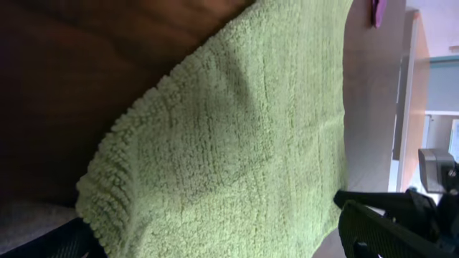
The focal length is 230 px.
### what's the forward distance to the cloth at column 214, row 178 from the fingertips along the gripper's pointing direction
It's 36 millimetres.

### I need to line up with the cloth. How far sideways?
About 9 millimetres to the left, I think.

